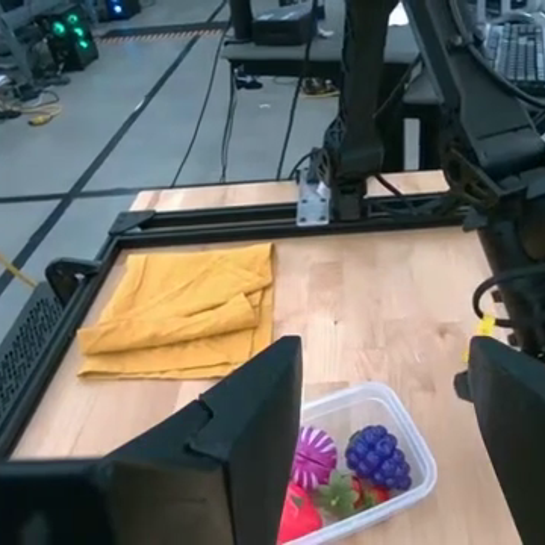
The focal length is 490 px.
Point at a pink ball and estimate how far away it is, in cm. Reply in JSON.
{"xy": [315, 454], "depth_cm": 43.0}
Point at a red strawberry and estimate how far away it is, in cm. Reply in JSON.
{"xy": [302, 521], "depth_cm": 39.4}
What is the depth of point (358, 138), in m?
0.657
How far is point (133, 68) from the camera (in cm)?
452.4
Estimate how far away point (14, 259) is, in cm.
231.0
